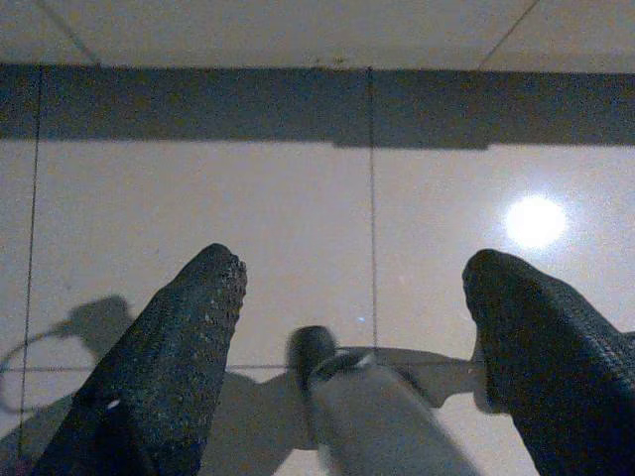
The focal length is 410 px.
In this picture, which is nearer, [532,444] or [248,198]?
[532,444]

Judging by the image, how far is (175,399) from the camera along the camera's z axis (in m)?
0.065

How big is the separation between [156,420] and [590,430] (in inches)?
2.60

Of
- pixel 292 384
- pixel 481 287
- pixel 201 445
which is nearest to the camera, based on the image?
pixel 201 445

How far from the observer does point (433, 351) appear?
65.0 cm

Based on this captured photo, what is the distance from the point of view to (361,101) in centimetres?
67.8

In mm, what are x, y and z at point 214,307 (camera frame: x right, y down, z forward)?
(-21, 14, 83)

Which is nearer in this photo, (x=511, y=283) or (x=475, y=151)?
(x=511, y=283)

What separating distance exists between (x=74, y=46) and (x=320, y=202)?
0.416 metres

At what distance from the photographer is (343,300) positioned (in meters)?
0.653

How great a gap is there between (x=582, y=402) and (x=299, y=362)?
60.5 centimetres

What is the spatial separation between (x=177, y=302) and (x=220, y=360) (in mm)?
20

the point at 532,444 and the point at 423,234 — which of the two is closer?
the point at 532,444

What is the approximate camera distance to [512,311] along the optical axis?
83 millimetres

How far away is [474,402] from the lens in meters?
0.644

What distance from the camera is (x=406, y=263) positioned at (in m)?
0.660

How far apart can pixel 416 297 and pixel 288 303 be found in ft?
0.679

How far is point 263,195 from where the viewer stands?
26.14 inches

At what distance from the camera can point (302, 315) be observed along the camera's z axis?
0.648 m

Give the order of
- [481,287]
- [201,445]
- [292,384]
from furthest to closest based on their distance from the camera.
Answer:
[292,384] → [481,287] → [201,445]

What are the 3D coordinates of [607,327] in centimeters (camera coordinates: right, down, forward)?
(4.9, 1.5, 6.8)

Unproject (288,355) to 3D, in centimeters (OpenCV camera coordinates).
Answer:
(-4.9, 18.6, 64.2)

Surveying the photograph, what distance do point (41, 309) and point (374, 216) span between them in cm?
55.1
